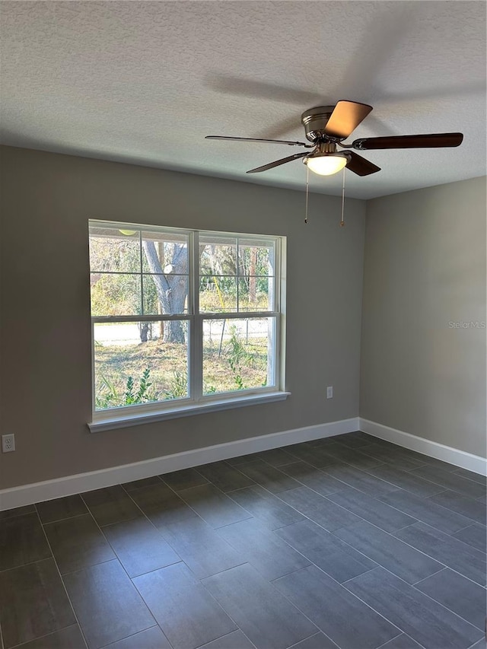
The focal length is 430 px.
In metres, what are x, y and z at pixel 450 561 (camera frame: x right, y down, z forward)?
(1.13, 1.30, 2.34)

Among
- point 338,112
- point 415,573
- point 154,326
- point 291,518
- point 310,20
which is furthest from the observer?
point 154,326

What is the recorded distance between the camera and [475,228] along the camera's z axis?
347 centimetres

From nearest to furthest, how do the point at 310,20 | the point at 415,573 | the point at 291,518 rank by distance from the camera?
1. the point at 310,20
2. the point at 415,573
3. the point at 291,518

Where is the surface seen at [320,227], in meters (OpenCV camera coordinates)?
(0.75, -0.94, 4.14)

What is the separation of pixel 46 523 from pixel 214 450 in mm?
1397

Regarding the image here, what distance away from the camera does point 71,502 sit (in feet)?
9.68

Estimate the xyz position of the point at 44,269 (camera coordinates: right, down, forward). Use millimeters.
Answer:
(-1348, -371, 2893)

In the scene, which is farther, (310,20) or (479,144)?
(479,144)

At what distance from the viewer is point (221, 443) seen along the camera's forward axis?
12.2ft

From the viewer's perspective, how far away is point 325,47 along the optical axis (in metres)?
1.57

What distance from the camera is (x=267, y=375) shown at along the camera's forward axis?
406cm

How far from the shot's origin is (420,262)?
391 cm

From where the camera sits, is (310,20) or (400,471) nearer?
(310,20)

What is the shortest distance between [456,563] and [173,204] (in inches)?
118

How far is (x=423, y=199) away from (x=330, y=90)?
7.53 ft

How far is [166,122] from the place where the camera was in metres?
2.31

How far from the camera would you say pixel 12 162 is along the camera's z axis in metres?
2.75

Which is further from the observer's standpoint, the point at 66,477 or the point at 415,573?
the point at 66,477

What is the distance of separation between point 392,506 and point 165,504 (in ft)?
5.13

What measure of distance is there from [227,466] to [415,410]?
6.02 ft

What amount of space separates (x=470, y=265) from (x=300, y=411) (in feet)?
6.51

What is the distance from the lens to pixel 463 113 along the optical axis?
2.18m
